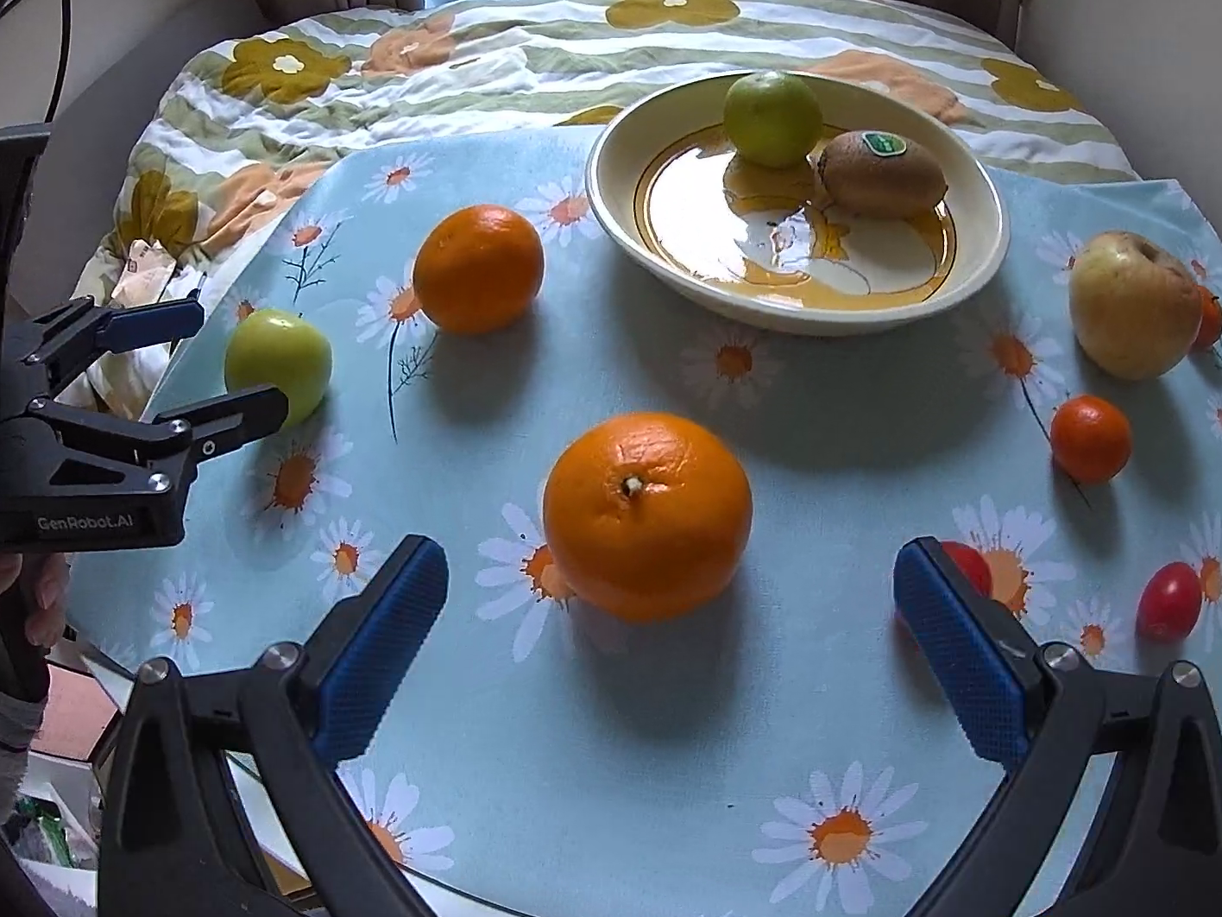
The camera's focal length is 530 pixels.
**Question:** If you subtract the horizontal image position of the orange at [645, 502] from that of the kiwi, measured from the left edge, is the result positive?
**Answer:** yes

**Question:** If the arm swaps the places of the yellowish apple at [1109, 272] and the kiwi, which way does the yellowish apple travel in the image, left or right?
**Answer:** left

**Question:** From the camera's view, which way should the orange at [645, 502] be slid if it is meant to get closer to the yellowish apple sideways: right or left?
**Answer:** right

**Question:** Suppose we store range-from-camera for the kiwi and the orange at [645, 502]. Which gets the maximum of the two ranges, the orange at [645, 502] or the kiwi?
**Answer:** the kiwi

